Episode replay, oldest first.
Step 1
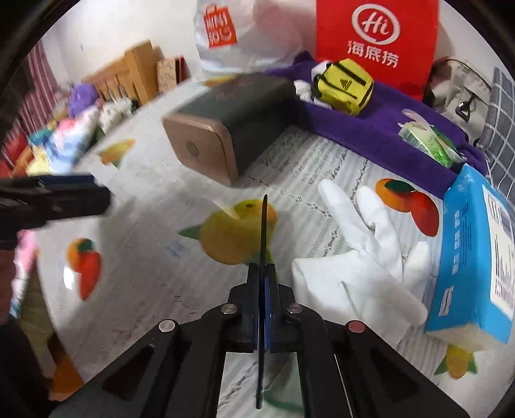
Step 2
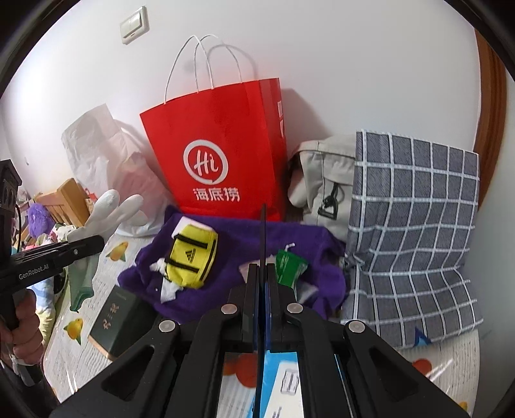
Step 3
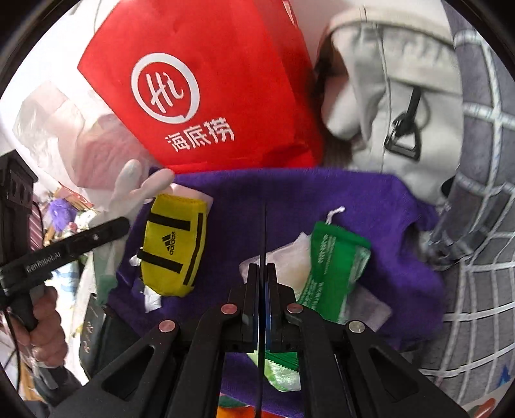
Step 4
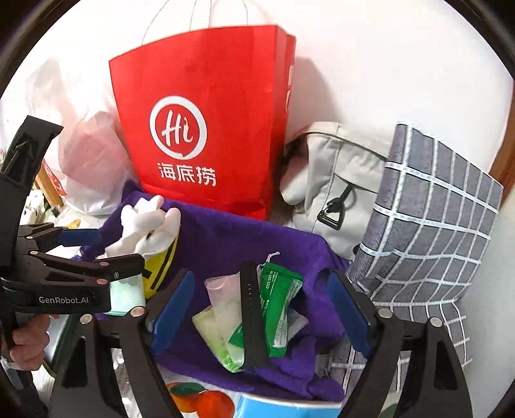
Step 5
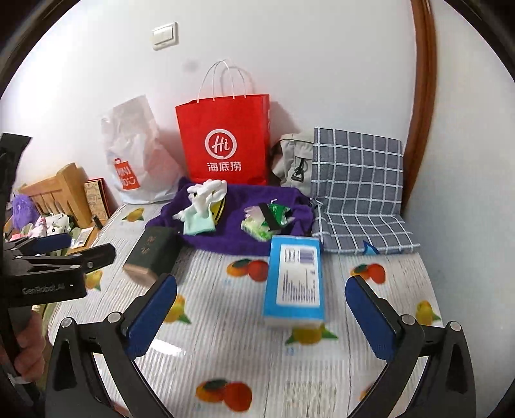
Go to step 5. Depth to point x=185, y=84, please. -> roughly 47.6 cm
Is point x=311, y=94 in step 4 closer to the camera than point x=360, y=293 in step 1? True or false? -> false
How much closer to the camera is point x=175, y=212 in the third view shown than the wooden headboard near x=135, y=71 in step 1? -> 34.4 cm
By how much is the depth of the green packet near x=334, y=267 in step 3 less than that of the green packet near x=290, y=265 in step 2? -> 16.2 cm
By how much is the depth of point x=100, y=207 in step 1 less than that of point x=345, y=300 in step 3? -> 2.9 cm
